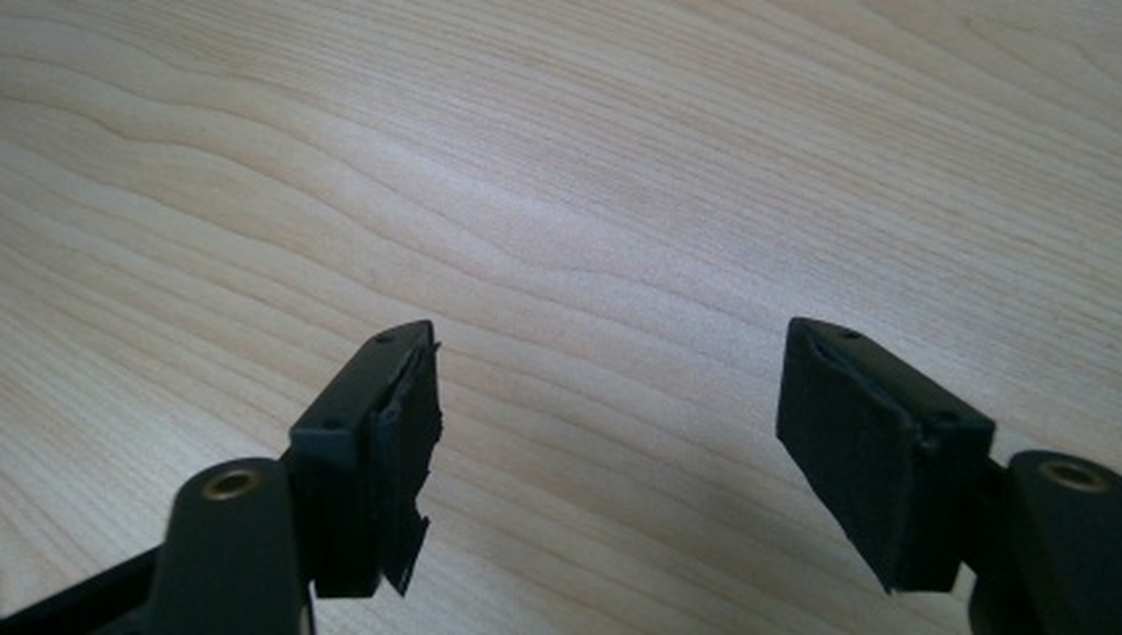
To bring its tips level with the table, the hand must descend 2.2 cm.
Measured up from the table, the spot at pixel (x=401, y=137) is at 0.0 cm.
